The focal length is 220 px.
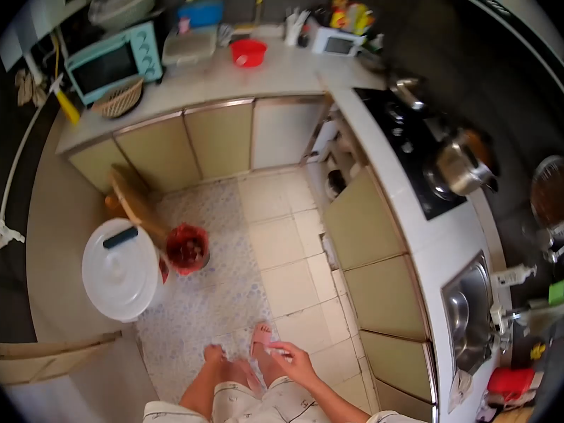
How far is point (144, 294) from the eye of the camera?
0.702m

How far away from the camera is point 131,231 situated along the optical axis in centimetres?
78.2

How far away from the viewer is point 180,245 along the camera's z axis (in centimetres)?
108.4

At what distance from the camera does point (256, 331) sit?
1.119 meters

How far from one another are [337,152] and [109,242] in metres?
1.315

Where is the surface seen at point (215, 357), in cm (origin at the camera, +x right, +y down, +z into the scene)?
(-18.3, 40.5, 47.8)

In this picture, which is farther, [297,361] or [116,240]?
[116,240]

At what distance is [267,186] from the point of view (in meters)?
1.455

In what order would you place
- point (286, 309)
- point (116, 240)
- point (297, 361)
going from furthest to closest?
1. point (286, 309)
2. point (116, 240)
3. point (297, 361)

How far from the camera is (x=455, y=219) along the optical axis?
2.387 feet

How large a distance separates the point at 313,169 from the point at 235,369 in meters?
1.321

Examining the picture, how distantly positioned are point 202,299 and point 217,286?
12.6cm

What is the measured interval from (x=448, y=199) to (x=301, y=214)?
903 mm

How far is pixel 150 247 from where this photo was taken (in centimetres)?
76.3

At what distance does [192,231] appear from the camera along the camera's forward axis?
1.027 m

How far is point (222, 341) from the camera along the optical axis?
1.075 m

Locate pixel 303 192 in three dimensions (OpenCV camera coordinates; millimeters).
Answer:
(146, -135, 1493)

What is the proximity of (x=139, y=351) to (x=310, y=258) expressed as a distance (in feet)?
4.279

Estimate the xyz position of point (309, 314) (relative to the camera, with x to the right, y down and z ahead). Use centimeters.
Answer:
(17.3, 63.6, 122.5)

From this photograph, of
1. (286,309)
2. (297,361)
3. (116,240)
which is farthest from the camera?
(286,309)

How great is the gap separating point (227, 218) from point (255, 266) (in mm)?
355

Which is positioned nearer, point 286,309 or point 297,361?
point 297,361
